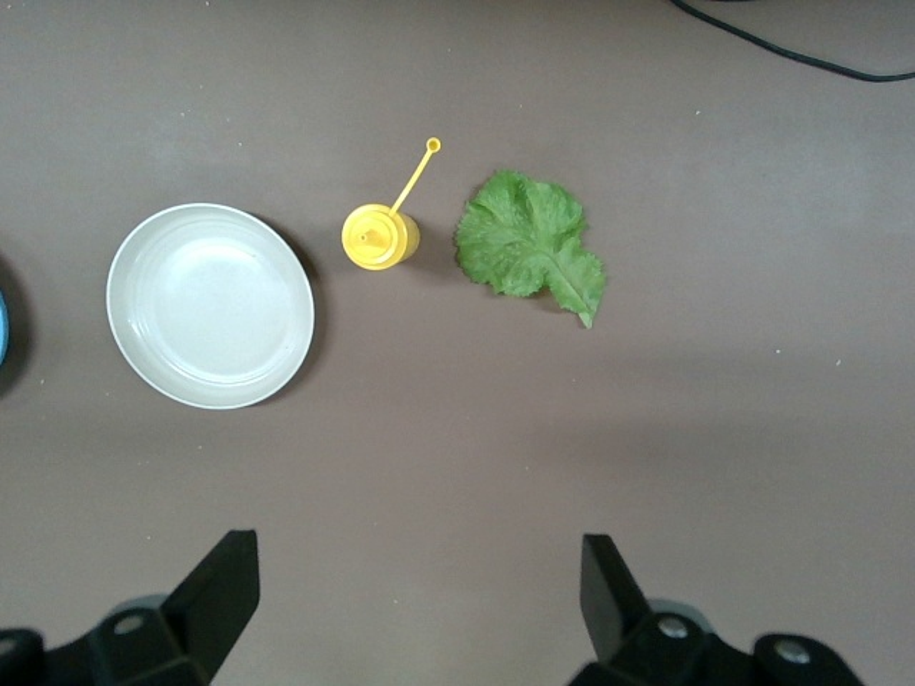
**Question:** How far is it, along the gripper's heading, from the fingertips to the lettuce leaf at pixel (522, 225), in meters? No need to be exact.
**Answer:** I'd say 0.38 meters.

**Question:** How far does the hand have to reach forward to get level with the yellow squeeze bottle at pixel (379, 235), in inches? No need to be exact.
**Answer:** Looks like 9 inches.

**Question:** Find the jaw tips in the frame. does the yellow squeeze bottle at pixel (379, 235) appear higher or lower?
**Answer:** The yellow squeeze bottle at pixel (379, 235) is higher in the frame.

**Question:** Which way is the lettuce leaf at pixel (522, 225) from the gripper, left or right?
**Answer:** Right, I think.

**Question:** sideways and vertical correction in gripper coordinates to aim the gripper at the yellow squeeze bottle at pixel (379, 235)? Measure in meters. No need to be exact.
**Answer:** Move 0.04 meters to the left and 0.11 meters up.

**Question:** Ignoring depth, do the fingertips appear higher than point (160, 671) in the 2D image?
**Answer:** Yes.

